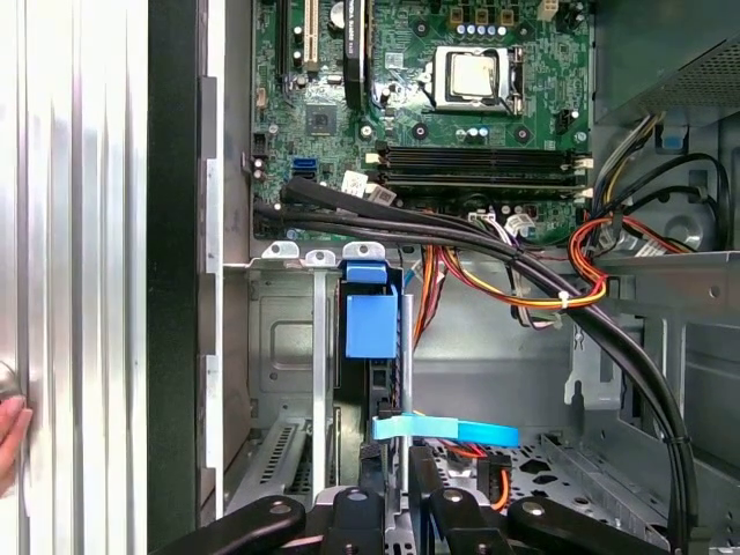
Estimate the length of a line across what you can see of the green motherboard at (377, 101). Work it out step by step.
Real size ~ 24.6 cm
Edge pixels: (252, 101), (589, 101)
Size in the image = 589 - 252 = 337 px
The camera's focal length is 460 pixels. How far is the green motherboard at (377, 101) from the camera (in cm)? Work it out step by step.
Depth = focal length * real size / size in the image = 460 * 24.6 / 337 = 33.6 cm
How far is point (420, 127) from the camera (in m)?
0.329
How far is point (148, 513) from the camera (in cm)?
17.0
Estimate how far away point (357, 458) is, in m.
0.194
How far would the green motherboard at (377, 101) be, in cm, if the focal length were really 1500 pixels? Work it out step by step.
Depth = focal length * real size / size in the image = 1500 * 24.6 / 337 = 109.5 cm
